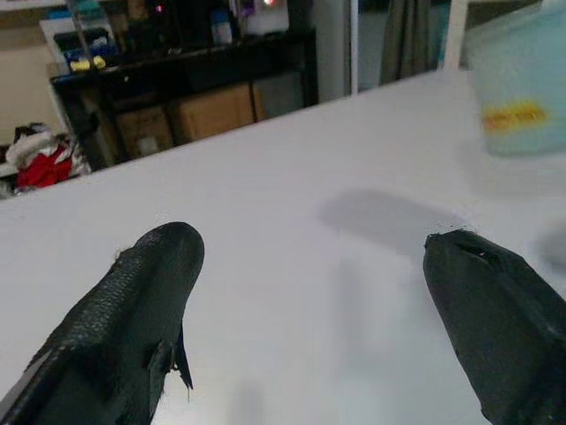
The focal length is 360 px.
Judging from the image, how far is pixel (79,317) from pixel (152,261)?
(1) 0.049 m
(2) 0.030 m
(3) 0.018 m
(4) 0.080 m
3
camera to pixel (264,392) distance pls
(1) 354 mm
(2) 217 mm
2
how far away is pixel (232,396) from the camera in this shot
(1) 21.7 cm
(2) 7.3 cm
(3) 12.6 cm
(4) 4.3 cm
1
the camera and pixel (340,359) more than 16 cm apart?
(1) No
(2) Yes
2
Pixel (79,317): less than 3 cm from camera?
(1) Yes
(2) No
2
